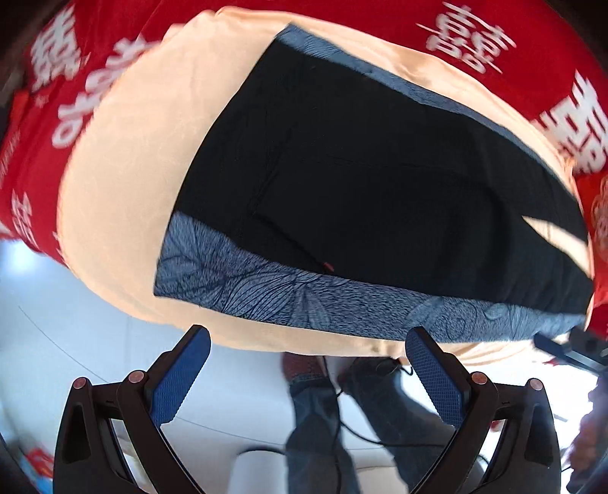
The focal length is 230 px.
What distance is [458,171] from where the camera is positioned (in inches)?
9.24

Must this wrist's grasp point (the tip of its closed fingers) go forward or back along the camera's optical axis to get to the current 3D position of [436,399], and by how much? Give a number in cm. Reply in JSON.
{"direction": "back", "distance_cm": 6.0}

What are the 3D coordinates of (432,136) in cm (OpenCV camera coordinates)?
(15.9, -15.6, 23.9)

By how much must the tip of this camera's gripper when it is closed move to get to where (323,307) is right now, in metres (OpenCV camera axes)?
(0.015, 0.007, 0.071)

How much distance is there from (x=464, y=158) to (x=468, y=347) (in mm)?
243

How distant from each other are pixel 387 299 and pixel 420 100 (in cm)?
28.3

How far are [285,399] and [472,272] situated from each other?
0.668m

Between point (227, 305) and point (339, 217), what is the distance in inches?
5.00

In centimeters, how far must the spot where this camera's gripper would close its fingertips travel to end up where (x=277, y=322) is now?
7.8

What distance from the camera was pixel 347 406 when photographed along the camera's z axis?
66.0 cm

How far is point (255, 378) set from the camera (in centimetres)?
65.2

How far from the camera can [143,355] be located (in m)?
0.619

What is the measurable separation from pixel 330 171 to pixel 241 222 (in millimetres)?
95

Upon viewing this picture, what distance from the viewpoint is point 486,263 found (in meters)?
0.201

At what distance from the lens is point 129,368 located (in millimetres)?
605

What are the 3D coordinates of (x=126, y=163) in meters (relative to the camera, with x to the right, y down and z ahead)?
(-0.224, -0.119, 0.211)

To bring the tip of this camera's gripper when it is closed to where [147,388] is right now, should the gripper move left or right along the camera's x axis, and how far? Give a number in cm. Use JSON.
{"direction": "left", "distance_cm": 5.4}

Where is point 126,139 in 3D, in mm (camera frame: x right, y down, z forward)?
(-236, -157, 209)

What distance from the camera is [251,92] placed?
0.212m

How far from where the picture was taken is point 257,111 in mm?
210

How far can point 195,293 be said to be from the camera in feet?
0.634

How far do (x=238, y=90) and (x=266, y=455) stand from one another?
966 millimetres
